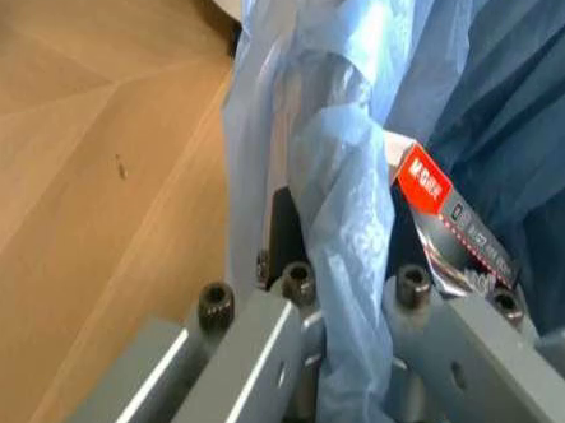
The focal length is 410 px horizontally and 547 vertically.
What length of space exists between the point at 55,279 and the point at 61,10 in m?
0.374

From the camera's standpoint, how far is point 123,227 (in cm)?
55.3

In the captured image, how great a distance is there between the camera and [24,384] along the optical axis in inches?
18.88

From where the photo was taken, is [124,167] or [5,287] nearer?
[5,287]

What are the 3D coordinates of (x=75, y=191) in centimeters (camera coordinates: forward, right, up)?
(57.1, -27.9, 2.1)

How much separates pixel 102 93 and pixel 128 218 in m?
0.176

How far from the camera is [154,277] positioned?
529 millimetres

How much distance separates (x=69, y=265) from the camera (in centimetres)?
53.2

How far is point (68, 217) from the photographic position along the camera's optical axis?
0.556 meters

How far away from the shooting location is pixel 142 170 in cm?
58.6

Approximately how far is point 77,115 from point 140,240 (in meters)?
0.194

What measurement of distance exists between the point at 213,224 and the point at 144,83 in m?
0.221

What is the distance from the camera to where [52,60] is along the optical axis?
2.157ft

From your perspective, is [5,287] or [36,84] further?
[36,84]

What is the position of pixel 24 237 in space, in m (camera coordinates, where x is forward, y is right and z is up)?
(0.545, -0.330, -0.024)

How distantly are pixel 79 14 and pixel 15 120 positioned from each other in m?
0.177

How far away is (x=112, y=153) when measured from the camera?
0.596 meters

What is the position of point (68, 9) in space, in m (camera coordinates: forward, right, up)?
(0.701, -0.364, 0.258)

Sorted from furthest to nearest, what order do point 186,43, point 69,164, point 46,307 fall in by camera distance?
point 186,43, point 69,164, point 46,307

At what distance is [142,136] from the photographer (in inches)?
23.89

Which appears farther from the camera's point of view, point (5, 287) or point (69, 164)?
point (69, 164)

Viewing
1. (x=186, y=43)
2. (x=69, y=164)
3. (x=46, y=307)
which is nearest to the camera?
(x=46, y=307)

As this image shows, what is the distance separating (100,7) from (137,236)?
1.145 feet
